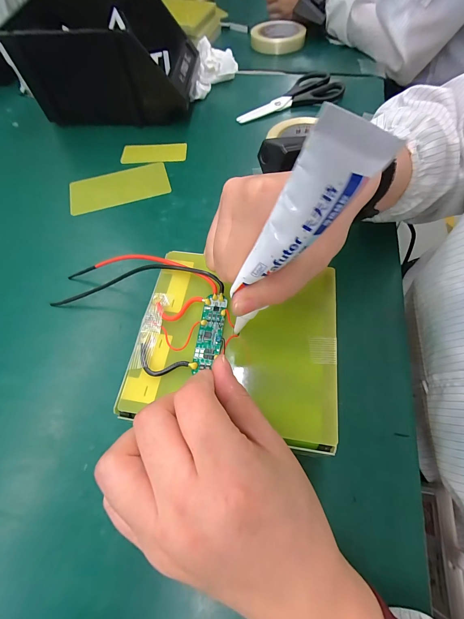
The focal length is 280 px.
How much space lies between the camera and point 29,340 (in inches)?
11.37

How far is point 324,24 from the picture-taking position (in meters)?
0.570

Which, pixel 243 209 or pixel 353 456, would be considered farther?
pixel 353 456

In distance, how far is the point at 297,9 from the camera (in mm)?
565

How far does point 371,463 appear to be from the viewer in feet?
0.742

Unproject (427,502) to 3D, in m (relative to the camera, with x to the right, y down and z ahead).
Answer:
(0.186, 0.183, 0.269)

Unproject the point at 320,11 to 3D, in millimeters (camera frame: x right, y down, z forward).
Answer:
(175, -588, 557)

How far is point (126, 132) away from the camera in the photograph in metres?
0.446

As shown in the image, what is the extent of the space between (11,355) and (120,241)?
167 mm

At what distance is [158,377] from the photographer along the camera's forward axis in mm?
193

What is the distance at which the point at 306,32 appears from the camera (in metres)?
0.571

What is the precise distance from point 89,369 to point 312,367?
0.212 m

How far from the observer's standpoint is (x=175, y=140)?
43.2 cm

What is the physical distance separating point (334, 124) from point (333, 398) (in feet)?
0.507

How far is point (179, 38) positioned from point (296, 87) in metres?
0.202

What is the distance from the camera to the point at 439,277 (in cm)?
23.1

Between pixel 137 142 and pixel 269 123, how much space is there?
0.209 metres

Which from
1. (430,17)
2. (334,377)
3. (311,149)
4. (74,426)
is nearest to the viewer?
(311,149)

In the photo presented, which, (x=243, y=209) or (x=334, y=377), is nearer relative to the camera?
(x=243, y=209)

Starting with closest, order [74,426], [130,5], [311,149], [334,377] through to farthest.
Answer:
[311,149], [334,377], [74,426], [130,5]

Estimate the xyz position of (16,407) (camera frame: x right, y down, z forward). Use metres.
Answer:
(-0.197, 0.090, 0.258)

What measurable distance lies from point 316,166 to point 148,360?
158 mm
